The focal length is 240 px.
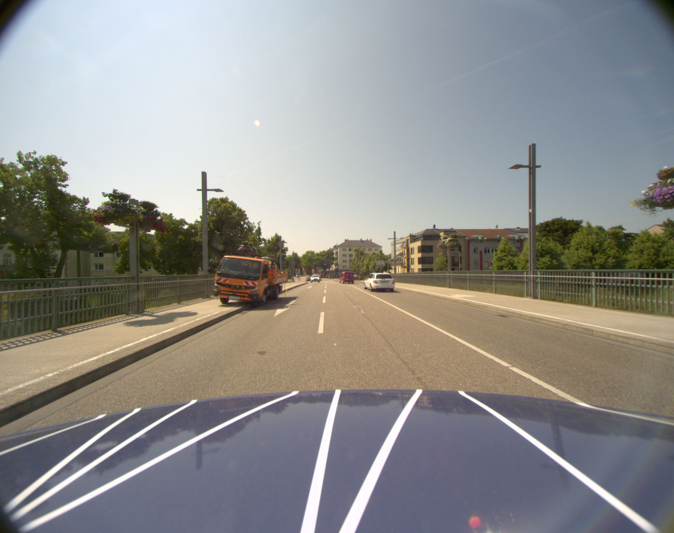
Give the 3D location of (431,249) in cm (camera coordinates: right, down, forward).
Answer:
(2211, -394, 5605)

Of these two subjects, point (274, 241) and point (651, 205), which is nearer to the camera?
point (651, 205)

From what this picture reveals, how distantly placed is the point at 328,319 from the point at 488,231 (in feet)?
217

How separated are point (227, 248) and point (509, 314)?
43.6 m

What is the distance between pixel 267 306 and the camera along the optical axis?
12.0 meters

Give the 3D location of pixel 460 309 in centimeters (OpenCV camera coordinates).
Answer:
(524, 184, 1014)

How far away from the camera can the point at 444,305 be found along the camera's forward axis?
11.5 meters

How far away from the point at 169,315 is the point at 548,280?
1504 cm

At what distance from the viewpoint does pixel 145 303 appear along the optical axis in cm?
896

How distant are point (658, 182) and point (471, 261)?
5449cm

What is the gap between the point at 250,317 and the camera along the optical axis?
9009 millimetres

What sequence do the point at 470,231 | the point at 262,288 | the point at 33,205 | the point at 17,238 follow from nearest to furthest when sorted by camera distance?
the point at 262,288
the point at 17,238
the point at 33,205
the point at 470,231

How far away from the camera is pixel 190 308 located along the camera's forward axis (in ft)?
33.8

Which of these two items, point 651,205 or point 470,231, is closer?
point 651,205

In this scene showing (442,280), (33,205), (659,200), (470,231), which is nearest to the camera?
(659,200)

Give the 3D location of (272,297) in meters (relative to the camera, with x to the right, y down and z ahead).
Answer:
(-3.68, 1.76, 13.71)

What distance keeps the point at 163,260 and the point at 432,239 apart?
56755mm

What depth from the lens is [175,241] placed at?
132 ft

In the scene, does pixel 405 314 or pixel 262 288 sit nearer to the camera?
pixel 405 314

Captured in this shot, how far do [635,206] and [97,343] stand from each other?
1446cm

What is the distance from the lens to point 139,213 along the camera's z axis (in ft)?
28.5

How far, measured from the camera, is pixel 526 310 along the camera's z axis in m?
8.85

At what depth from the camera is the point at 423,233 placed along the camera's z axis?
194ft
